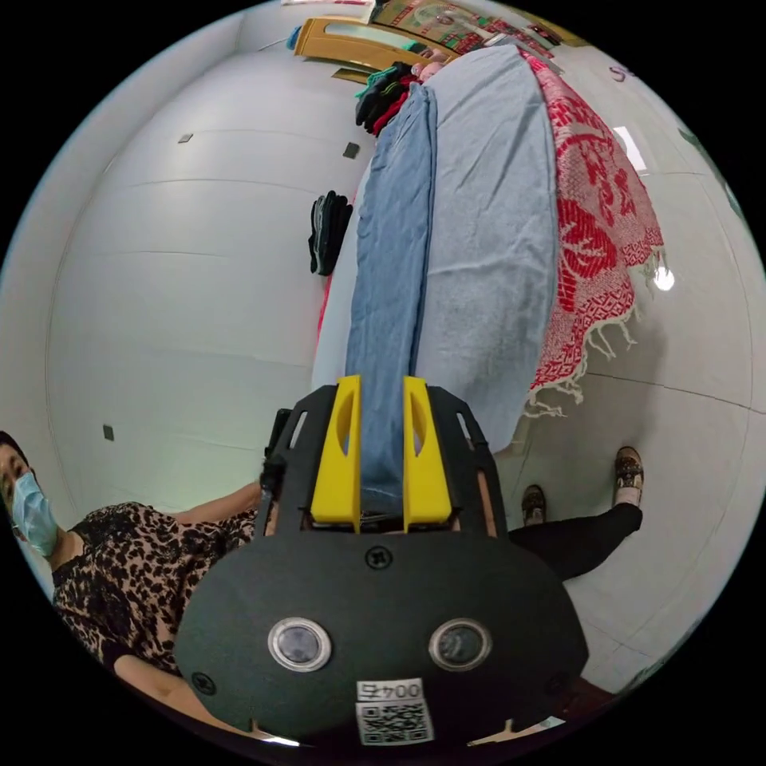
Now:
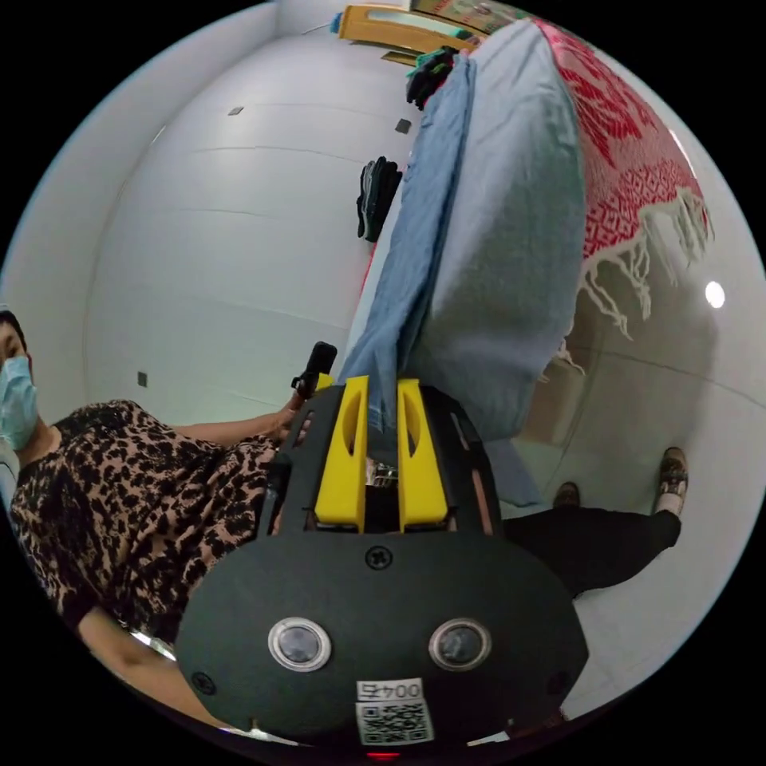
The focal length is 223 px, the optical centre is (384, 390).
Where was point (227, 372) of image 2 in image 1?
[195, 419]
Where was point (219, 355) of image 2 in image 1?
[184, 403]
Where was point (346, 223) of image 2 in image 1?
[299, 259]
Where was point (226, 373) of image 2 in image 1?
[193, 421]
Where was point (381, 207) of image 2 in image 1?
[332, 244]
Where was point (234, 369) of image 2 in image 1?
[202, 415]
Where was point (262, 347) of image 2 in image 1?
[226, 392]
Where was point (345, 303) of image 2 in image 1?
[303, 341]
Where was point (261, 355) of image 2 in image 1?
[226, 400]
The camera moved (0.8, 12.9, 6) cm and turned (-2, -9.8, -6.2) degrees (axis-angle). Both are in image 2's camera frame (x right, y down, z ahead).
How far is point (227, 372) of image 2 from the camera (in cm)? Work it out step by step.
Match in image 1: (195, 419)
Lens distortion: too large to triangulate
Depth ≈ 113.4 cm
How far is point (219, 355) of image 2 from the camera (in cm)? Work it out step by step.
Match in image 1: (184, 403)
Lens distortion: too large to triangulate
Depth ≈ 109.6 cm
